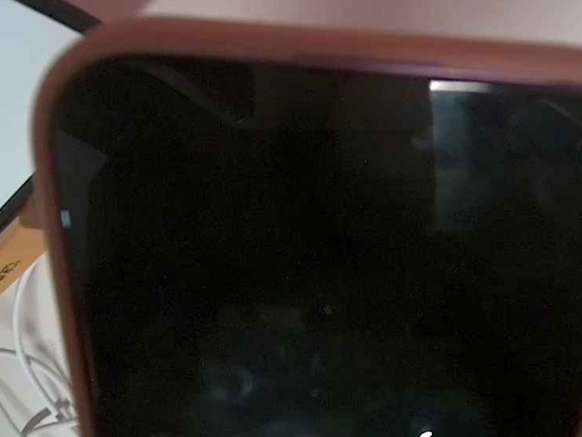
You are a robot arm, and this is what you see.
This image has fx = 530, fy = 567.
Need the farther of the spot at pixel column 48, row 340 and the spot at pixel column 14, row 136 from the camera.

The spot at pixel column 48, row 340.

Need the farther of the spot at pixel column 88, row 416 and the spot at pixel column 23, row 95 from the camera.

The spot at pixel column 23, row 95.

Need the farther of the spot at pixel column 43, row 386 and the spot at pixel column 92, row 389 from the camera.

The spot at pixel column 43, row 386.

Please tell me the depth of the spot at pixel column 432, row 17 as seen from the camera.

19.6 centimeters.

